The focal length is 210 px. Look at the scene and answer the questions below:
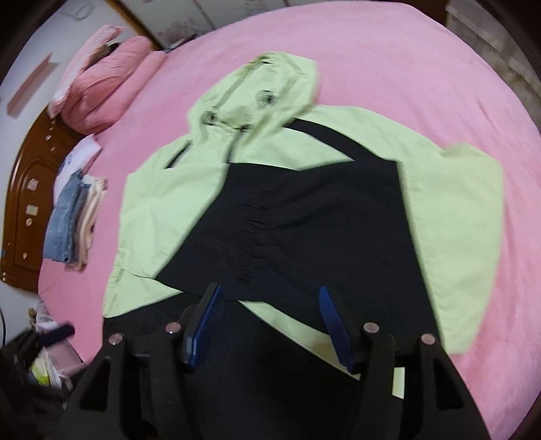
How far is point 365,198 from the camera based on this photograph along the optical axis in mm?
208

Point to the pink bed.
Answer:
[389, 61]

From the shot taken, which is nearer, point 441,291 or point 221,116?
point 441,291

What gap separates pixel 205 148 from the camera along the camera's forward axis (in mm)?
323

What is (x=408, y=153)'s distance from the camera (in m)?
0.204

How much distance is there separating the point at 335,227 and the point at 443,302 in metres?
0.144

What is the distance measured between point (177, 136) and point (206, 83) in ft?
0.725

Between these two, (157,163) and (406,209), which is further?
(157,163)

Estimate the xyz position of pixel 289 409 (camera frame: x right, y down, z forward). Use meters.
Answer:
(0.020, 0.190, 0.163)

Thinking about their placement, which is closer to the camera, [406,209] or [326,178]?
[406,209]

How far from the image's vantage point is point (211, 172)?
30.0 cm

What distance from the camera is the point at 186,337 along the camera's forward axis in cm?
6.9

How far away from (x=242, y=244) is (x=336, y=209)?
0.373 ft

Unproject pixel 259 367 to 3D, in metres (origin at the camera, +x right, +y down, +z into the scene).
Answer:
(-0.012, 0.145, 0.190)

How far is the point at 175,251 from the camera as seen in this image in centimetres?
27.5

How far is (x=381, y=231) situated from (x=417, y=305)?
0.086 meters

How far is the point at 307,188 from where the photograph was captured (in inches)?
9.29

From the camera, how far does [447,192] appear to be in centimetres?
17.0
